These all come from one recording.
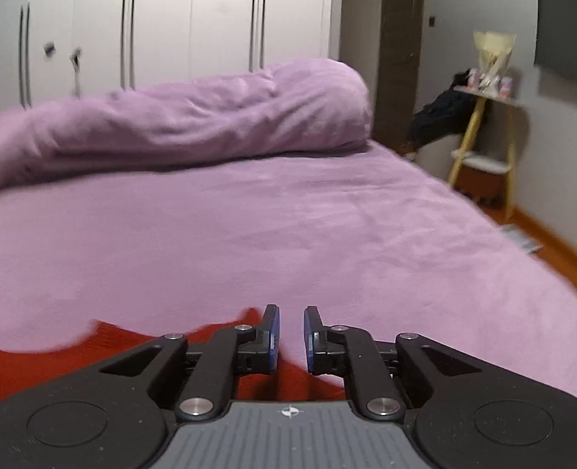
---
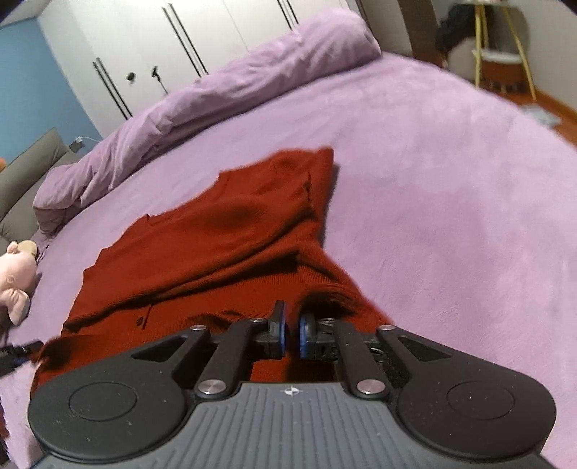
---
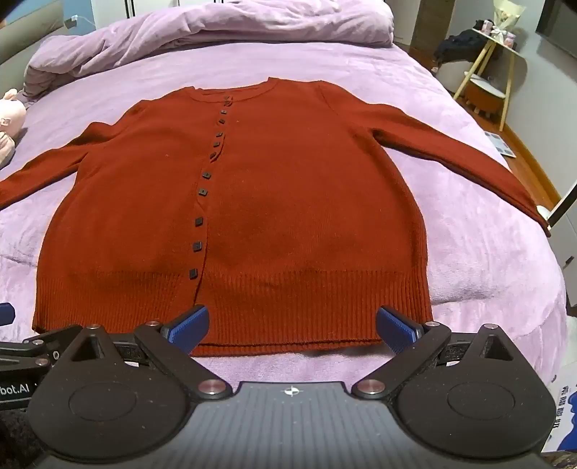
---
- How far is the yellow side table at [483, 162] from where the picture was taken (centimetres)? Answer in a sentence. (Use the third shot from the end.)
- The depth is 161 centimetres.
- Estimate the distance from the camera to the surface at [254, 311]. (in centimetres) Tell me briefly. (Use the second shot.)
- Looks like 20 centimetres.
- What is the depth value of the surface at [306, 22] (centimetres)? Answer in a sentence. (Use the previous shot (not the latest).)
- That's 67 centimetres.
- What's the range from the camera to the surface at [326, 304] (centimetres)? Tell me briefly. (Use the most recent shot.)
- Roughly 24 centimetres from the viewpoint.
